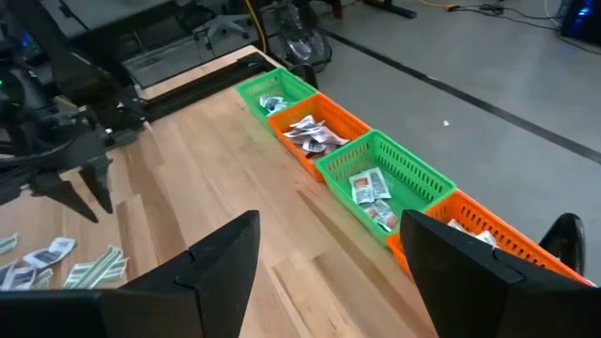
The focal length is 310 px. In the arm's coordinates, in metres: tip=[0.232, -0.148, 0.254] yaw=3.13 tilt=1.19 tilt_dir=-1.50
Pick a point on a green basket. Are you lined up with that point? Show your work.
Green basket: pixel (420, 186)
Where the gripper would land, going straight down: below the picture
Error right in the picture: about 0.100 m
Error up in the picture: about 0.220 m
Picture right, in the arm's axes = (cos(yaw), sin(yaw)) = (cos(3.13), sin(3.13)) = (-1.000, 0.012)
Picture up, in the arm's axes = (-sin(yaw), cos(yaw)) = (-0.012, -1.000)
Move = error right * picture right + error up * picture up = 0.100 * (-1.000, 0.012) + 0.220 * (-0.012, -1.000) = (-0.103, -0.219) m
Target = tip + move = (0.232, -0.148) + (-0.103, -0.219) = (0.129, -0.367) m
Distance to move = sqrt((-0.103)^2 + (-0.219)^2) = 0.242 m
Lined up (within 0.02 m)? 0.242 >= 0.02, so no
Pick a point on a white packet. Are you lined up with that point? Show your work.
White packet: pixel (378, 182)
Where the gripper would land, going straight down: below the picture
Error right in the picture: about 0.049 m
Error up in the picture: about 0.247 m
Picture right, in the arm's axes = (cos(yaw), sin(yaw)) = (cos(3.13), sin(3.13)) = (-1.000, 0.012)
Picture up, in the arm's axes = (-sin(yaw), cos(yaw)) = (-0.012, -1.000)
Move = error right * picture right + error up * picture up = 0.049 * (-1.000, 0.012) + 0.247 * (-0.012, -1.000) = (-0.052, -0.246) m
Target = tip + move = (0.232, -0.148) + (-0.052, -0.246) = (0.180, -0.394) m
Distance to move = sqrt((-0.052)^2 + (-0.246)^2) = 0.251 m
Lined up (within 0.02 m)? 0.251 >= 0.02, so no
